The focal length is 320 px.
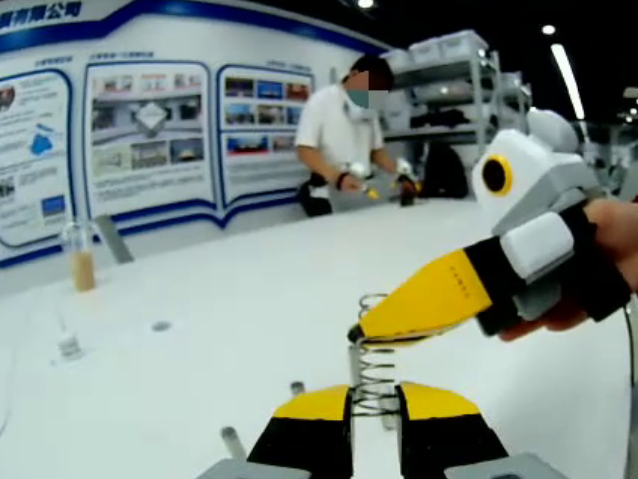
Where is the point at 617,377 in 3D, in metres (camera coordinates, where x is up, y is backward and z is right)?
(-0.151, -0.199, 0.305)

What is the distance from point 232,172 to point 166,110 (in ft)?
2.315

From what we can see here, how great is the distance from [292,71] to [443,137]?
149.0cm

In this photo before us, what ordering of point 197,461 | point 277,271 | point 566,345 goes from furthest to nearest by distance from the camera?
point 277,271 → point 566,345 → point 197,461

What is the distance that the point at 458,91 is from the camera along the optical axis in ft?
10.154

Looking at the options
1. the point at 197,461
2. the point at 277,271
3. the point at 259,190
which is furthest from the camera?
the point at 259,190

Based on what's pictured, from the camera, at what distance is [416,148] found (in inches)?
115.82

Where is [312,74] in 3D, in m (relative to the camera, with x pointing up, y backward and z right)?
(1.514, -2.676, -0.104)

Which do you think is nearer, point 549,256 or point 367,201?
point 549,256

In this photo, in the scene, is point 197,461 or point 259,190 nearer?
point 197,461

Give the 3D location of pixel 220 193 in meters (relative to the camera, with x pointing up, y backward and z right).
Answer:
(0.338, -2.308, -0.746)

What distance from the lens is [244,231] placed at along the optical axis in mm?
2493

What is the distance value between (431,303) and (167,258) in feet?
3.273

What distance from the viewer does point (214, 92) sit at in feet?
6.974

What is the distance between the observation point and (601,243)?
13.5cm

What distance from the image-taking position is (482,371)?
29.0 centimetres

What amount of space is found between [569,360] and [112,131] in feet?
7.663

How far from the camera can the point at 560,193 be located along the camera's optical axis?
5.38 inches

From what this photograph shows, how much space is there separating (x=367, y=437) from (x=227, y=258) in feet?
2.360

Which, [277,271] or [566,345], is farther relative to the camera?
[277,271]

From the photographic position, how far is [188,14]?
1.823m

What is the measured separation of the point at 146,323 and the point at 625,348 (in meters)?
0.718

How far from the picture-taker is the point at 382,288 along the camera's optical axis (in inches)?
22.16
